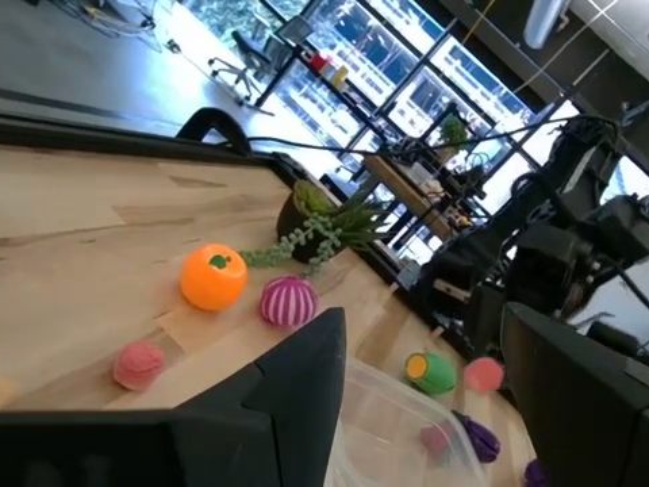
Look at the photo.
Determine which of the striped ball and the small pink-red bumpy toy fruit at pixel (x=138, y=365) is closer to the gripper's fingertips and name it.
The small pink-red bumpy toy fruit.

Measured directly from the gripper's fingertips, is the toy orange at pixel (x=212, y=279) at most 40 cm away? Return a boolean.
True

